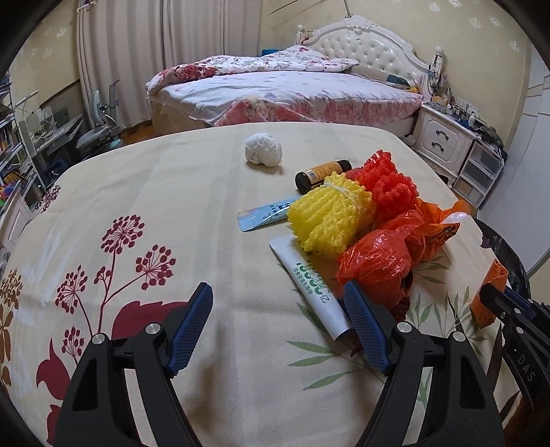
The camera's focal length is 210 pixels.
| closer one (the spot at pixel <162, 96>, the spot at pixel <224, 386>) | the spot at pixel <224, 386> |
| the spot at pixel <188, 202> depth | 20.7 cm |
| camera-to-spot at pixel <134, 300> distance | 13.1 cm |
| the spot at pixel <409, 312> depth value | 13.1 cm |
| range to the spot at pixel <167, 329> | 7.3 cm |
